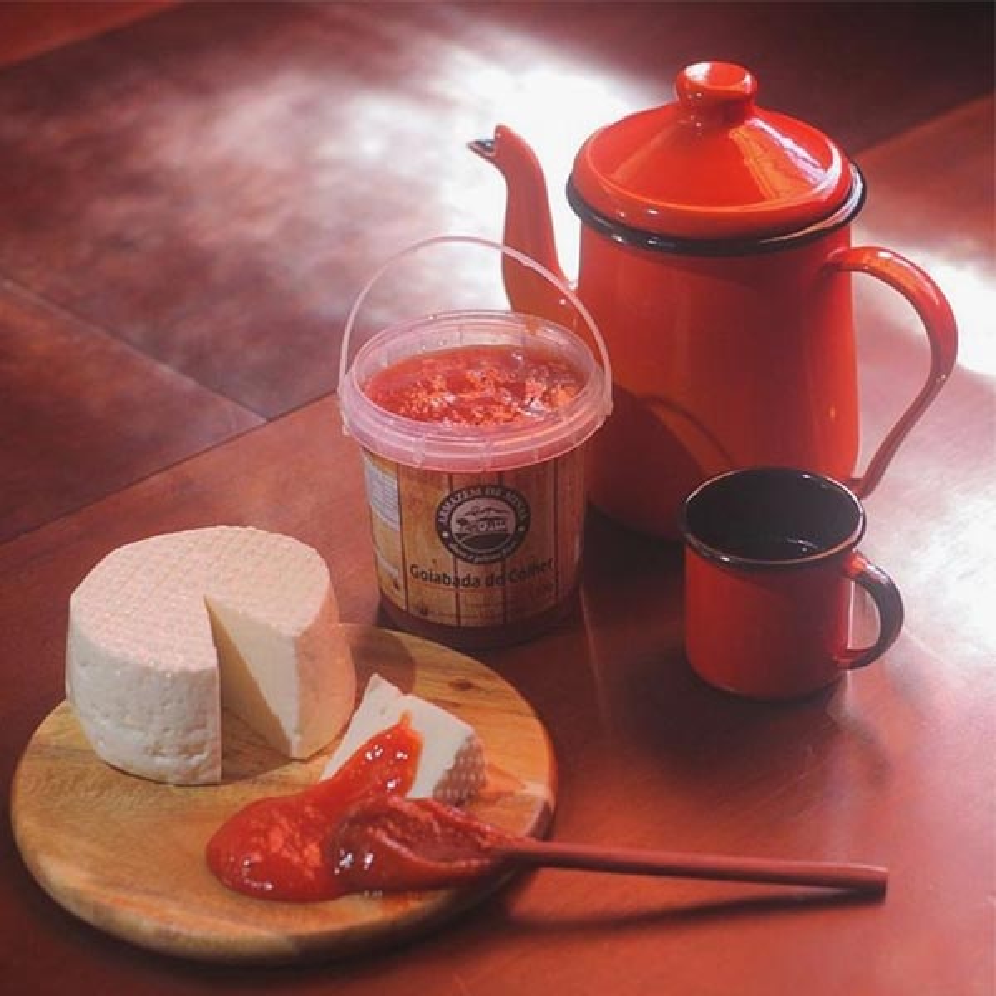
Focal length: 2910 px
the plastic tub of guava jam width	0.3 feet
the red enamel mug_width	0.3 feet
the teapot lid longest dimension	0.4 feet
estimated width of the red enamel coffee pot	0.6 feet
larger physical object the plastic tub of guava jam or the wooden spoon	the wooden spoon
